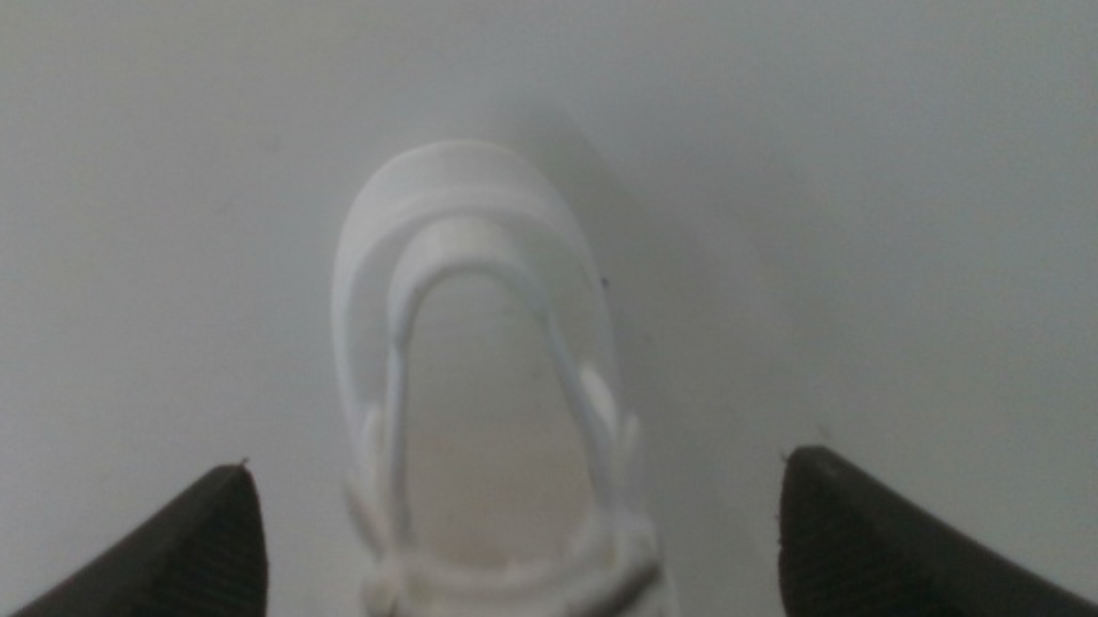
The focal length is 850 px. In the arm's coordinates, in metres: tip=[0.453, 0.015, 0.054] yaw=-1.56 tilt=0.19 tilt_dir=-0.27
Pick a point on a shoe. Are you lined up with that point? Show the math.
Shoe: at (487, 394)
Where the gripper would land: (513, 417)
Error right in the picture ≈ -0.005 m
Error up in the picture ≈ 0.005 m
Picture right, in the arm's axes = (cos(yaw), sin(yaw)) = (cos(-1.56), sin(-1.56)) = (0.011, -1.000)
Picture up, in the arm's axes = (-sin(yaw), cos(yaw)) = (1.000, 0.011)
Move = error right · picture right + error up · picture up = -0.005 · (0.011, -1.000) + 0.005 · (1.000, 0.011) = (0.005, 0.005) m
Goal = tip + move = (0.453, 0.015) + (0.005, 0.005) = (0.458, 0.020) m
Distance to move = √(0.005² + 0.005²) = 0.007 m
Lined up (within 0.02 m)? 0.007 < 0.02, so yes
